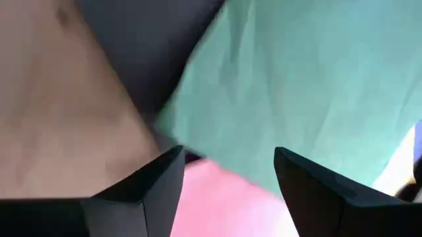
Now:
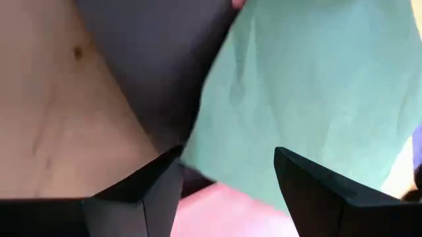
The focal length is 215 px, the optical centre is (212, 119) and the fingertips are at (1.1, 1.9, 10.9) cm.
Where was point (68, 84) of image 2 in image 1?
[53, 54]
